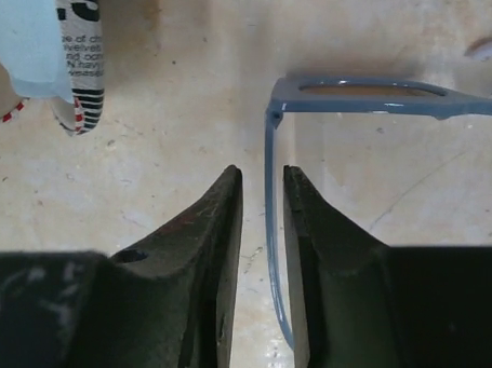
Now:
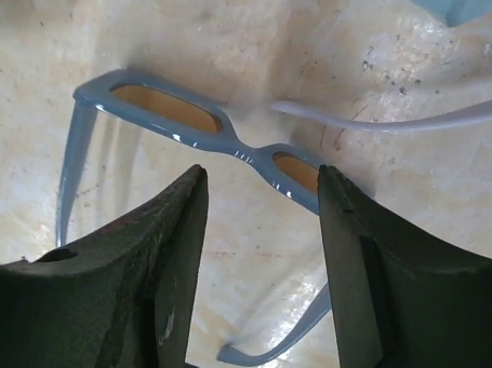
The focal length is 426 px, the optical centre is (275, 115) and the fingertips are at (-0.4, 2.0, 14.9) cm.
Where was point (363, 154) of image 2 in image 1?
out of view
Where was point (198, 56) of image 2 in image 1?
[366, 32]
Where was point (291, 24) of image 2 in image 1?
out of view
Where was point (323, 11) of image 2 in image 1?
out of view
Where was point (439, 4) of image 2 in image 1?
out of view
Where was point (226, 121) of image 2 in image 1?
[433, 87]
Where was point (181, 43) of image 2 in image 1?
[341, 24]
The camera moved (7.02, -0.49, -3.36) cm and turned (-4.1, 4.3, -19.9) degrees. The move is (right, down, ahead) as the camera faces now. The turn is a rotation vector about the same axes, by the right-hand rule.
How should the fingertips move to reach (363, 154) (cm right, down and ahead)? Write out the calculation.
Match in image 1: out of view, so can't triangulate
Depth ≈ 20.6 cm
Right of the camera = (x - centre x) * depth / focal length = (363 - 275) * 20.6 / 426 = 4.3 cm
Down from the camera = (y - centre y) * depth / focal length = (154 - 115) * 20.6 / 426 = 1.9 cm
From the fingertips = (right, down, depth) - fingertips = (4.3, 1.9, 20.6) - (-0.4, 2.0, 14.9) = (4.7, -0.1, 5.7) cm
Between the fingers? no
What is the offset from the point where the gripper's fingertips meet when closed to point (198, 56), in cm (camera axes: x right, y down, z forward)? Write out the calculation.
Match in image 1: (366, 32)
Lens distortion: small
Corrected for the turn = (366, 32) rotated by (4.1, -4.3, 19.9) degrees = (363, 33)
Disparity in x = 363 - 198 = 165 px
Pixels from centre = 363 - 275 = 88 px
Depth = (focal length * move right - pixels from centre * move ahead) / disparity = (426 * 7.02 - 88 * (-3.36)) / 165 = (2990.52 - (-295.68)) / 165 = 3286.2 / 165 = 19.9 cm
Right of the camera = (x - centre x) * depth / focal length = (198 - 275) * 19.9 / 426 = -3.6 cm
Down from the camera = (y - centre y) * depth / focal length = (56 - 115) * 19.9 / 426 = -2.8 cm
From the fingertips = (right, down, depth) - fingertips = (-3.6, -2.8, 19.9) - (-0.4, 2.0, 14.9) = (-3.2, -4.8, 5.0) cm
Between the fingers? no
